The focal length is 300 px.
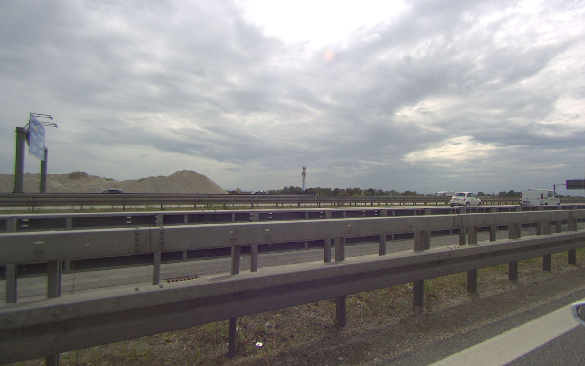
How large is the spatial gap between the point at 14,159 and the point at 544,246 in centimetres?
3949

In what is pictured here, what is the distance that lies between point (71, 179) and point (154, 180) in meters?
18.4

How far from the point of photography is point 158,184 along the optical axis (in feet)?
243

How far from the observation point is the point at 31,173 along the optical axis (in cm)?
7026

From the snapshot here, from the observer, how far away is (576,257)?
7.03 m

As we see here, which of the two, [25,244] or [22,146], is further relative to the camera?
[22,146]

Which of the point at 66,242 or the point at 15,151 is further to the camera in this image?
the point at 15,151

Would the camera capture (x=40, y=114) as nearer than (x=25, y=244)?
No

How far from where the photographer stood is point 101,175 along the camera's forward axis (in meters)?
76.3

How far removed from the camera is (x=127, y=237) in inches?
324

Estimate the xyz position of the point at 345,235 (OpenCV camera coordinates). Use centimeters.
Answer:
(57, 53, 335)

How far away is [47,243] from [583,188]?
56.3m

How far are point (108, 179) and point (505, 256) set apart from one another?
88.6 metres

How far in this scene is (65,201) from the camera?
15584 mm

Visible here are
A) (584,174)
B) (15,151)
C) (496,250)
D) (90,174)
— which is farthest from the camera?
(90,174)

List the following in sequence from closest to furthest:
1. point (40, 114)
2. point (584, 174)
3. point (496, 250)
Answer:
1. point (496, 250)
2. point (40, 114)
3. point (584, 174)

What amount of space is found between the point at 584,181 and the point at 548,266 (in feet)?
159

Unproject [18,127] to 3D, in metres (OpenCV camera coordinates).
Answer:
(-26.72, -5.31, 29.05)

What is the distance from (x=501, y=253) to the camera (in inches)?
178

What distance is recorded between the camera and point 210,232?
940 cm

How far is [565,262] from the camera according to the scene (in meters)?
6.52

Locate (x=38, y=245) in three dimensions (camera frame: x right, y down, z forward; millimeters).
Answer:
(-6086, 1365, 7117)

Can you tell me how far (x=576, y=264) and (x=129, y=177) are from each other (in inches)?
3329
